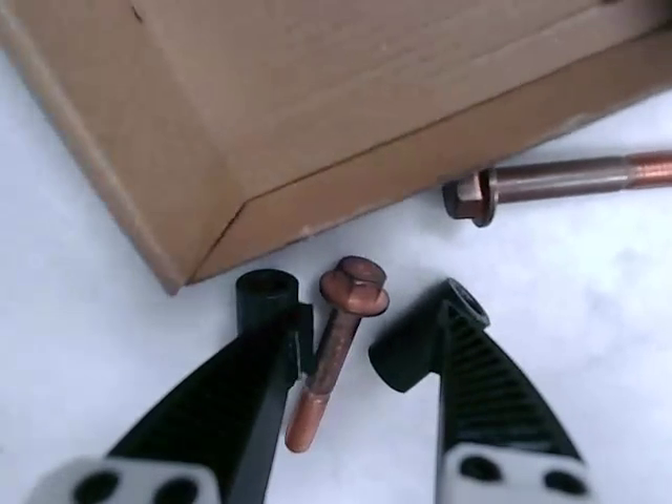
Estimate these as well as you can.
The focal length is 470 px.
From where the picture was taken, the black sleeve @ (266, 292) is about 141mm away.
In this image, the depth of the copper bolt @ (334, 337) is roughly 155mm.
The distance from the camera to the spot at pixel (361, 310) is 146mm.
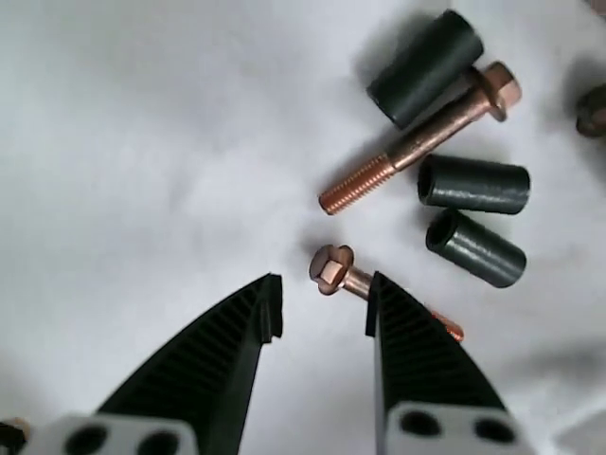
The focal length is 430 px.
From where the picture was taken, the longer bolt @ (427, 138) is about 148mm away.
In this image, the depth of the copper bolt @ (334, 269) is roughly 164mm.
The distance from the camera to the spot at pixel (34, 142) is 157mm.
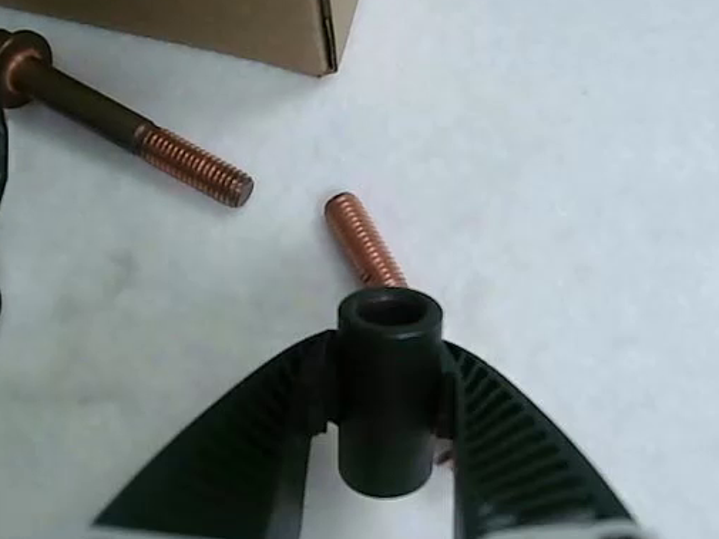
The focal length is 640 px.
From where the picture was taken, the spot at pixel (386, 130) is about 170mm away.
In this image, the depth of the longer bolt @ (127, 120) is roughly 162mm.
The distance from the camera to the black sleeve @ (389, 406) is 121mm.
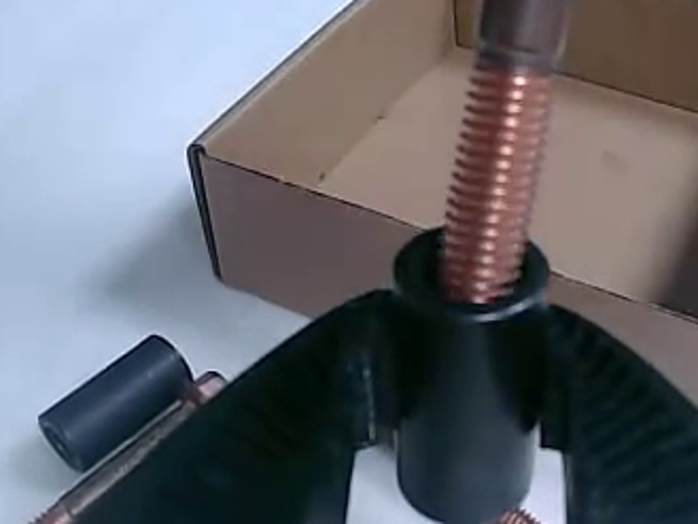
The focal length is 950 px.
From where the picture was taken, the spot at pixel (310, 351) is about 125mm away.
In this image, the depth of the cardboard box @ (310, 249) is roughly 277mm.
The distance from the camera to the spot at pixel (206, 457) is 105mm.
